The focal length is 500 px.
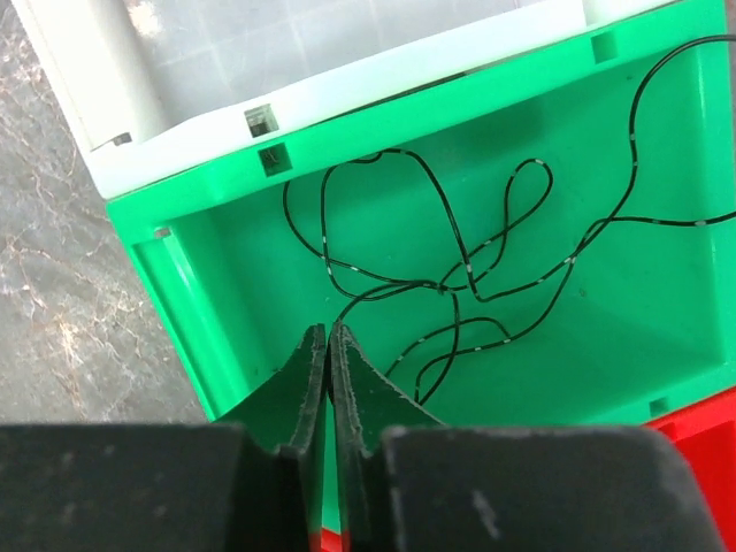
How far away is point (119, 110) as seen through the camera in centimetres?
14.1

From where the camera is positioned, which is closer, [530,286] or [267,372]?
[267,372]

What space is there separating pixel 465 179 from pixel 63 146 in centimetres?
15.8

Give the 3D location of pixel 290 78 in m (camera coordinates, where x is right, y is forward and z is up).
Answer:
(-0.030, 0.188, 0.075)

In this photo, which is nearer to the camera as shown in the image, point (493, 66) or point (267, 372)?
point (493, 66)

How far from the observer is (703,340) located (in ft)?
0.558

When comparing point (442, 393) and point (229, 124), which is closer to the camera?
point (229, 124)

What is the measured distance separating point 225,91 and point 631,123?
0.137 meters

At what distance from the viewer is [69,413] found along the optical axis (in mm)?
201

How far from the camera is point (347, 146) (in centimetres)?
12.3

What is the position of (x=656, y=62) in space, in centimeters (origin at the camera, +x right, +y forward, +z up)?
(7.8, 13.9, 5.8)

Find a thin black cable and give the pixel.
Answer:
(446, 288)

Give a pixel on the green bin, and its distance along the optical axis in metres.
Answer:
[423, 109], 0.125 metres

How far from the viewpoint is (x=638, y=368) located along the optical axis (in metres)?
0.176

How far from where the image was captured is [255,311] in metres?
0.206

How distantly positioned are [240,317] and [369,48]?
0.377ft

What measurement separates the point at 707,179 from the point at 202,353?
0.537 feet

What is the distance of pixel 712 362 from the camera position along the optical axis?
169mm

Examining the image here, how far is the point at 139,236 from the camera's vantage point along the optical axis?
151 millimetres
